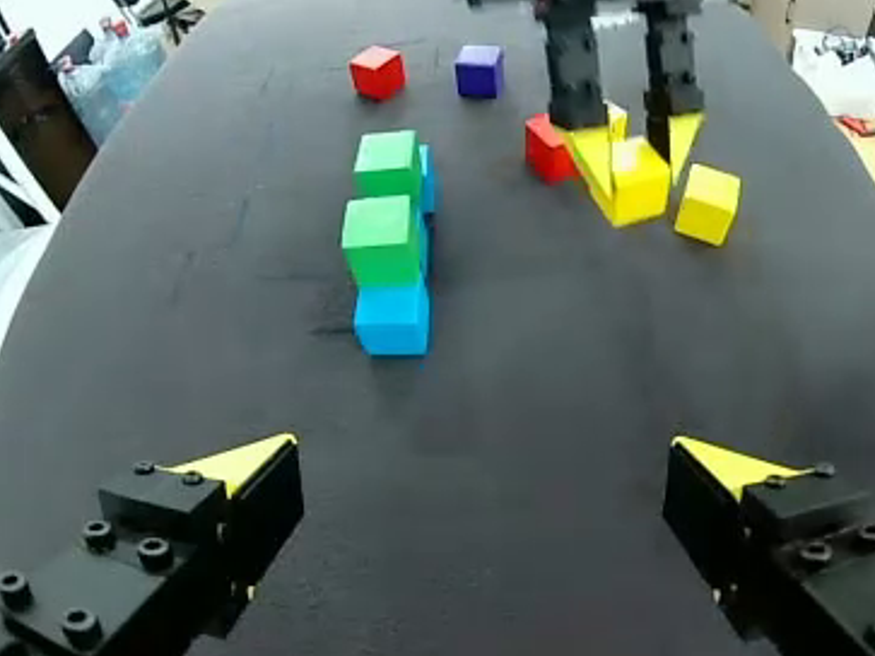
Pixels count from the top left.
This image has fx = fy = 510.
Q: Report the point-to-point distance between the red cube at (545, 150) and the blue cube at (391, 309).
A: The distance is about 14.0 centimetres.
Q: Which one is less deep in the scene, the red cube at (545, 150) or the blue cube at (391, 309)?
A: The blue cube is closer to the camera.
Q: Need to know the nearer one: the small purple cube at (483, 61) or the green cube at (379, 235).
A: the green cube
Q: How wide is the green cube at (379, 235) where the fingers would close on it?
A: roughly 3.4 centimetres
